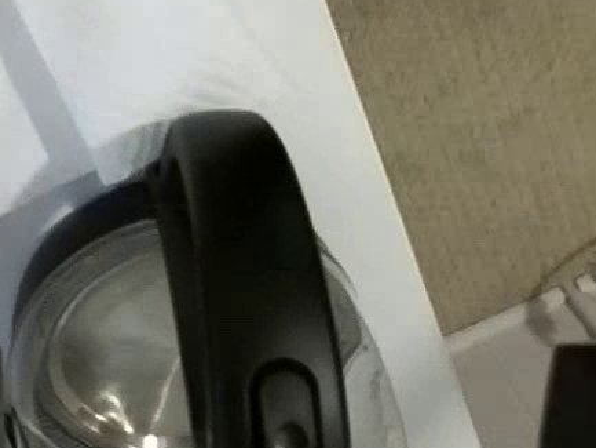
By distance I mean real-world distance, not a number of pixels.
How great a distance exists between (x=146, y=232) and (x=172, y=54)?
0.255ft

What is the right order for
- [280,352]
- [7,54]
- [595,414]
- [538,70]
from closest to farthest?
[595,414] → [280,352] → [7,54] → [538,70]

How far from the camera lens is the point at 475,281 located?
5.208ft

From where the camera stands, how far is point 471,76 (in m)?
1.386

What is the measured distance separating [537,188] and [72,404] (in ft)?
3.848

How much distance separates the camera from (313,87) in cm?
42.1

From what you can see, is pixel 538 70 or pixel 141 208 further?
pixel 538 70

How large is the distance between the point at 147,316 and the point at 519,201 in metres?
1.154

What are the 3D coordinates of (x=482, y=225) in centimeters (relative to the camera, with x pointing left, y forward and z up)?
(-25.4, 153.0, -0.3)

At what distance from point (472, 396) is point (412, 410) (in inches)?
40.57

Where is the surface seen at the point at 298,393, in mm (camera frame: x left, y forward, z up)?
(1, 282, -47)

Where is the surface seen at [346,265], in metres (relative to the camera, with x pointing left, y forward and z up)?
(-0.020, 0.475, -0.019)

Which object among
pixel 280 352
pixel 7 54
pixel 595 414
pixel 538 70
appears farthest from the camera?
pixel 538 70

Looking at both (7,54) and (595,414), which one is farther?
(7,54)

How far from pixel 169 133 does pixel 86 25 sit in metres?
0.047

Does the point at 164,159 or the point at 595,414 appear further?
the point at 164,159

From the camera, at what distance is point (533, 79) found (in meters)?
1.417

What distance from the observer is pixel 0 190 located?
376mm

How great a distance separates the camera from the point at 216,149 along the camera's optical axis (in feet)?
1.027

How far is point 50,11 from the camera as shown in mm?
339

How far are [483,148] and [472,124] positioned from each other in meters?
0.043

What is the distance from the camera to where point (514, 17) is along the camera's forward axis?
4.467 feet

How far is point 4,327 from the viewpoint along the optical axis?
0.436 m
